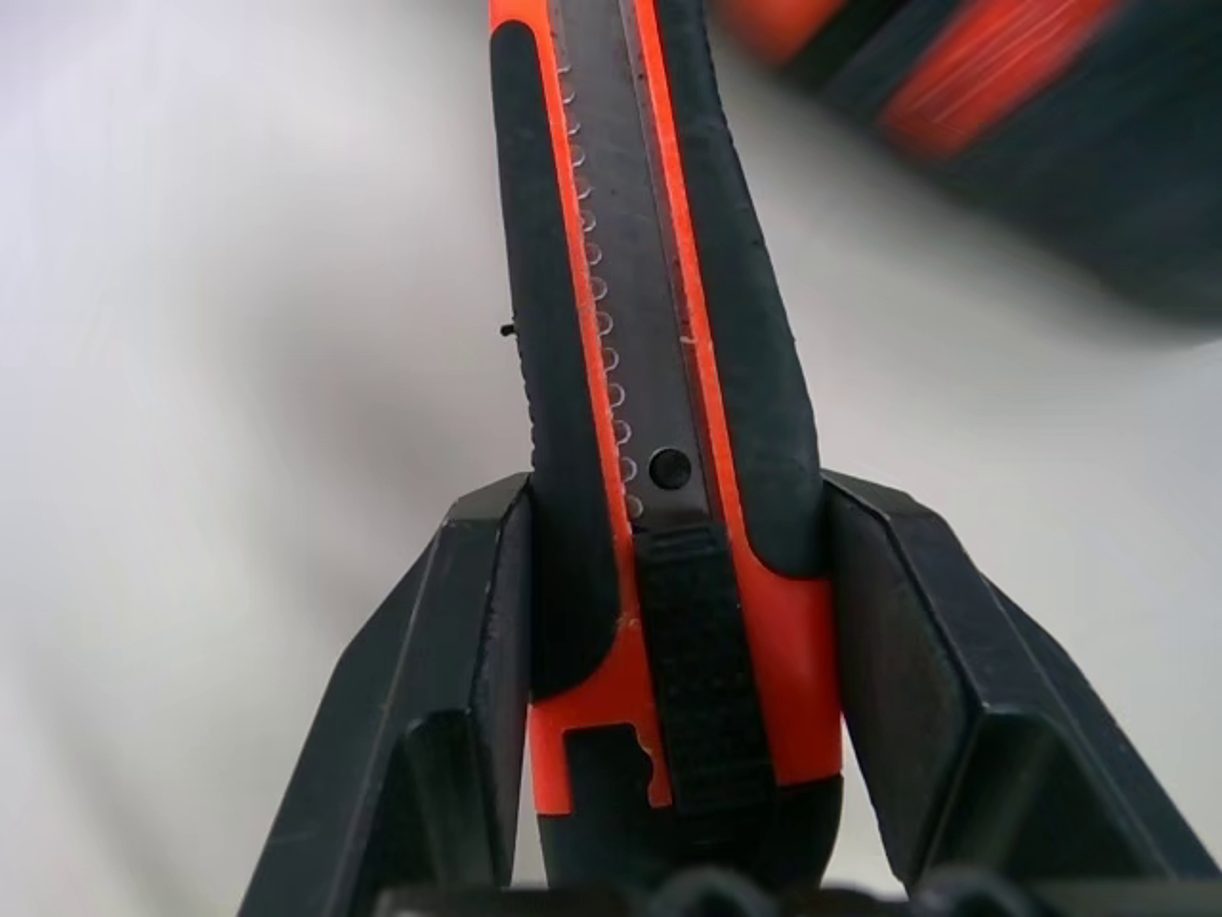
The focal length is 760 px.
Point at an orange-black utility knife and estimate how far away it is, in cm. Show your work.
Location: (684, 711)
Edge pixels: (536, 448), (814, 432)
Size in the image = sqrt((814 - 536)**2 + (448 - 432)**2) = 278 px
True size ~ 3.2 cm
Depth = focal length * true size / size in the image = 760 * 3.2 / 278 = 8.7 cm
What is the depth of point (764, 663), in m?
0.082
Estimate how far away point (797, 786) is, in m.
0.081
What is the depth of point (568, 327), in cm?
9.2
